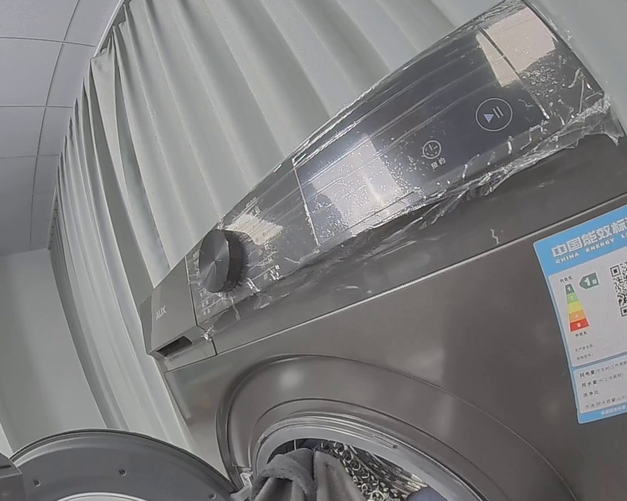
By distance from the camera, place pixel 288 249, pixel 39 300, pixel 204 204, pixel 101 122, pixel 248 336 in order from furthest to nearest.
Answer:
1. pixel 39 300
2. pixel 101 122
3. pixel 204 204
4. pixel 248 336
5. pixel 288 249

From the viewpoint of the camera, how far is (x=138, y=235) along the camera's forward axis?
1328 mm

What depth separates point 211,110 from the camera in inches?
43.45

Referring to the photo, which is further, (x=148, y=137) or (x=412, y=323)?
(x=148, y=137)

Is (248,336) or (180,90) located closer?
(248,336)

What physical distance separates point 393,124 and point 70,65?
2.58 meters

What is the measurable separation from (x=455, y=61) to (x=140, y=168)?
1.51m

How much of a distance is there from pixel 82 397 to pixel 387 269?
4.07m

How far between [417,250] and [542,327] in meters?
0.08

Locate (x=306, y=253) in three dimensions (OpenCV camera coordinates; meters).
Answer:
(-0.005, 0.002, 0.210)

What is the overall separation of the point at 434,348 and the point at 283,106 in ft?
2.82

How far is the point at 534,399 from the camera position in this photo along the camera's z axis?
0.14 metres

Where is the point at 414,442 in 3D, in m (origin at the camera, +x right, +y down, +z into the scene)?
(0.080, 0.144, 0.192)

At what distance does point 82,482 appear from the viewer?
0.25m

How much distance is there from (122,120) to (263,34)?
1056 millimetres

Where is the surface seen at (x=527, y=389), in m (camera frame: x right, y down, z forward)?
(0.126, 0.076, 0.138)

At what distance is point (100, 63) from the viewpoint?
1528mm

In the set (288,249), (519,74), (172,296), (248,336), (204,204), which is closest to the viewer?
(519,74)

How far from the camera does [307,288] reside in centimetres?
22.1

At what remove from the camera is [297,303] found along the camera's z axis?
8.99 inches

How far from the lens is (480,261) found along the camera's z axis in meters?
0.15

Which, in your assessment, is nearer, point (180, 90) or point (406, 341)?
point (406, 341)

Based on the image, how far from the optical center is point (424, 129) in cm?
15.9
